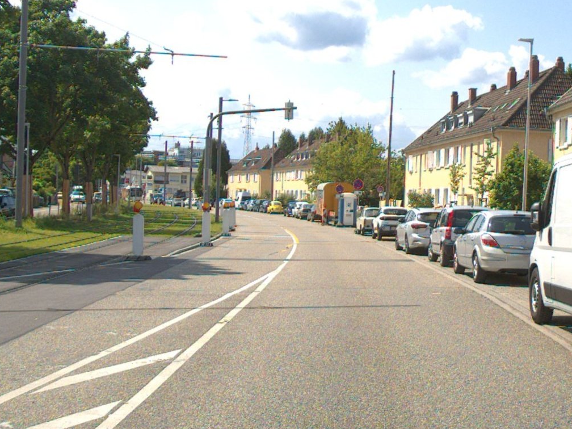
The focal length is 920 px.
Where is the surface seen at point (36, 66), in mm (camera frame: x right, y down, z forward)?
(-12282, -6993, 46546)

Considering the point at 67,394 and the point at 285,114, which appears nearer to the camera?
the point at 67,394

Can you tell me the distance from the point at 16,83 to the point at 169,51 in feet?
32.7

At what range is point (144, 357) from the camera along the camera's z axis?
8.97 meters

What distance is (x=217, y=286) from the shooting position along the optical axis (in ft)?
54.9

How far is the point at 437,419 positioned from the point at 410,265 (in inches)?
652

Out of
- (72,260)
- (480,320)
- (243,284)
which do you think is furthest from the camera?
(72,260)

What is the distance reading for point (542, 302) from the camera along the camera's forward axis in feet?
39.1

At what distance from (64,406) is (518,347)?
4.94m

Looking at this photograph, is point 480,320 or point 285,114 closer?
point 480,320

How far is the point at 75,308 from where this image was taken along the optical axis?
13.1 metres

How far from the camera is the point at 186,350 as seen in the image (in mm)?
9430

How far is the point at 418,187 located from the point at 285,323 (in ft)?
223

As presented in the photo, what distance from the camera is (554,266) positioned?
11.1 metres

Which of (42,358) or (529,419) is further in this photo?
(42,358)

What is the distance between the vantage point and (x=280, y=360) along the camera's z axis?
8964mm

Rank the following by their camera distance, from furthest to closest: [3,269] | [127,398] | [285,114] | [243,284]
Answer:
[285,114] → [3,269] → [243,284] → [127,398]

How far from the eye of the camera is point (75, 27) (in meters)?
48.4

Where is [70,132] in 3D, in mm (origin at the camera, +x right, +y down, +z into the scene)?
(-13267, -4840, 57882)

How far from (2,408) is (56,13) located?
143ft

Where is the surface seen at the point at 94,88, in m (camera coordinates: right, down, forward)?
(-9.86, -6.23, 48.42)

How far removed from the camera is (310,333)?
422 inches

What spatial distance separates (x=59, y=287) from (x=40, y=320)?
15.9ft
